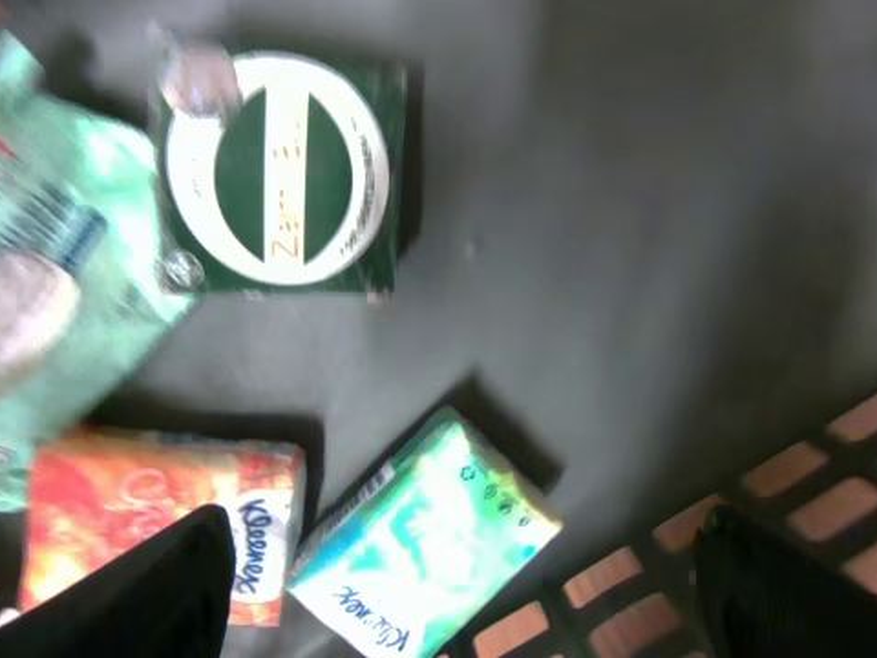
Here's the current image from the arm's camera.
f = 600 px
For someone standing across from the camera and looking straight back at it, is the packet @ 412,556 to the right or left of the wet-wipe pack @ 26,293?
A: right B: left

B

If the arm adds an item to the left end of the row formed by the packet @ 412,556 and the wet-wipe pack @ 26,293, which one does it go next to, the packet @ 412,556 or the wet-wipe pack @ 26,293?
A: the packet B: the wet-wipe pack

B

